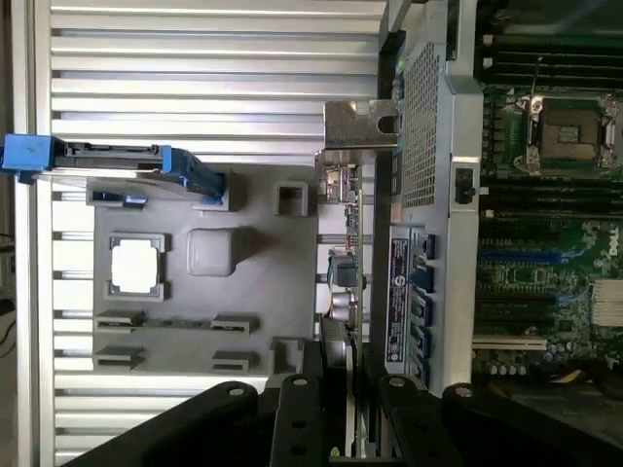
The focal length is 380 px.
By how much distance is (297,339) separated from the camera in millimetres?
378

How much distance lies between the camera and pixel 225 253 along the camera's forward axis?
237 millimetres

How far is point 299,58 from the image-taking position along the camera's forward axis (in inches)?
14.85

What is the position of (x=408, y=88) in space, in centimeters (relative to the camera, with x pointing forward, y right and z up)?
(31.1, 7.9, 12.2)

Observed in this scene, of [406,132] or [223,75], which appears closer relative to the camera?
[406,132]

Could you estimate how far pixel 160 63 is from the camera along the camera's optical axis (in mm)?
379

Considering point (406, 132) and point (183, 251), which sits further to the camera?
point (183, 251)

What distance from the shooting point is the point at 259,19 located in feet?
1.235

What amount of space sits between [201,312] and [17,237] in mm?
201

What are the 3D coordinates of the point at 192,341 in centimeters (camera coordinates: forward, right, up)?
(37.8, -11.7, -10.3)

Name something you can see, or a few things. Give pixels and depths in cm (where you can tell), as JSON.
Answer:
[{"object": "silver metal bracket", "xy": [355, 127]}, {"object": "square silver processor chip", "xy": [133, 264], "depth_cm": 36.2}, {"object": "gpu", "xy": [344, 283]}, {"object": "green motherboard", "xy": [545, 243], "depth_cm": 36.0}, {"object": "open dark-grey computer case", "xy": [428, 98], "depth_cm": 25.2}, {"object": "ribbed aluminium table", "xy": [194, 58], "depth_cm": 37.8}]

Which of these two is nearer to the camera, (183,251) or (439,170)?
(439,170)

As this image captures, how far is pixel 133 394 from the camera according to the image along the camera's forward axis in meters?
0.390

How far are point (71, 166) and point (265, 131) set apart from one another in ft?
0.638

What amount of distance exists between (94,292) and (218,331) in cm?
13.4

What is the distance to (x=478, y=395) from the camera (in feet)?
0.325

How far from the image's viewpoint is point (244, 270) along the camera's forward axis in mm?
377

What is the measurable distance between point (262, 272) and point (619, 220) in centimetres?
34.4
